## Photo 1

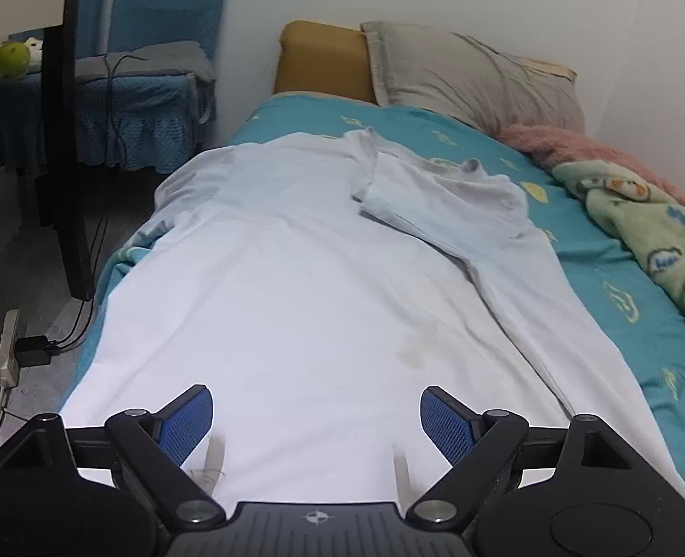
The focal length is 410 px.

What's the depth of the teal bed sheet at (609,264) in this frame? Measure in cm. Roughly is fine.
56 centimetres from the camera.

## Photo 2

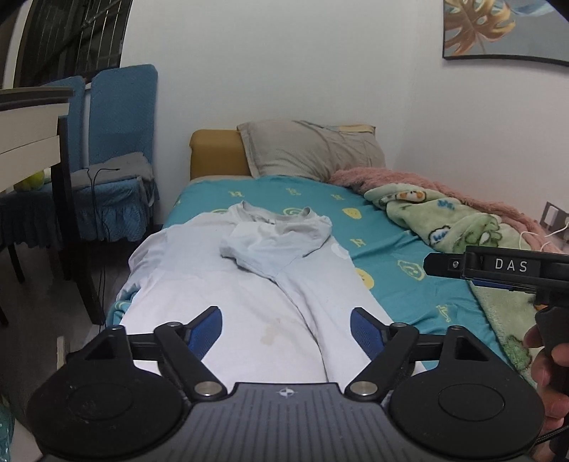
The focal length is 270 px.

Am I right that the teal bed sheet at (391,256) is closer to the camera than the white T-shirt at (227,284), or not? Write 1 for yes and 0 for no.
0

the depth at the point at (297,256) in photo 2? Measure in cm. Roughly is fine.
That's 50 centimetres.

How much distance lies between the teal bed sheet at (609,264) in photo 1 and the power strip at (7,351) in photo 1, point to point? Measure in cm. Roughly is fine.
approx 104 centimetres

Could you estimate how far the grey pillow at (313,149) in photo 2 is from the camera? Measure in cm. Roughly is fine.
It's 107 centimetres away.

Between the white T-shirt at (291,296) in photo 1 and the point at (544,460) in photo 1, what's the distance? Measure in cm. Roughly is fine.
My estimate is 21 centimetres.

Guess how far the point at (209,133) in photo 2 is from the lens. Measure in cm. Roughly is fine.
It's 108 centimetres away.

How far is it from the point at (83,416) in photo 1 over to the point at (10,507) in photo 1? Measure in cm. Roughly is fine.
About 15 centimetres, straight-line.

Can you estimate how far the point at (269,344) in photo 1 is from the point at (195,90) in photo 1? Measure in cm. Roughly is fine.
Best guess: 81 centimetres.

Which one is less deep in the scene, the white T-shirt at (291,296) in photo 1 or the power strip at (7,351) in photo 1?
Closer: the white T-shirt

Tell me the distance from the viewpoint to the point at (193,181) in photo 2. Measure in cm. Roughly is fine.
Its depth is about 96 centimetres.

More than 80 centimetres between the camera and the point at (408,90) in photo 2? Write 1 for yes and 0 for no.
1

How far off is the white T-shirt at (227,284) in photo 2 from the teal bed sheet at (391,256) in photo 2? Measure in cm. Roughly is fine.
~42 centimetres

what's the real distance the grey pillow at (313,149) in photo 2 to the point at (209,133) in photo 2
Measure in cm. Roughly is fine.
Approximately 47 centimetres.

